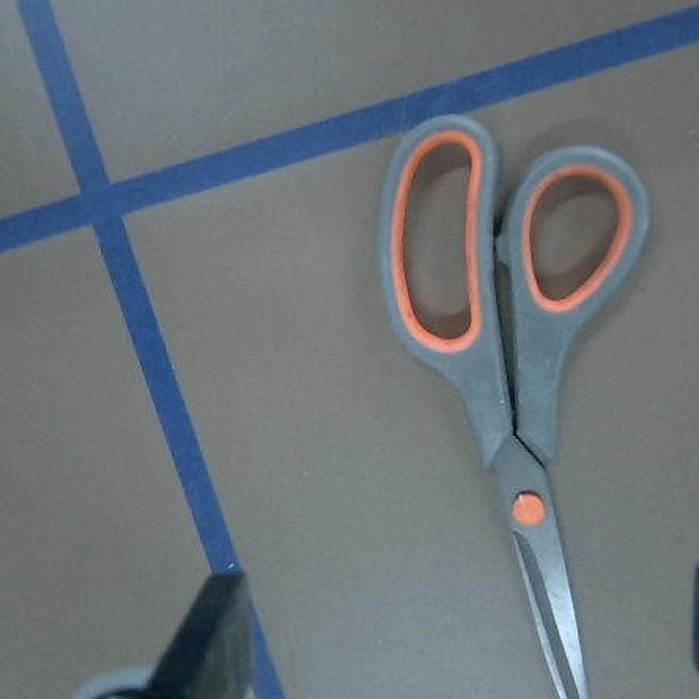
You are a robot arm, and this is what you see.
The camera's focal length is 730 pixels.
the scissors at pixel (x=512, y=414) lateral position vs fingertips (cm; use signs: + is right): 1.8
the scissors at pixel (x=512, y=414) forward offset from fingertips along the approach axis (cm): 6.6
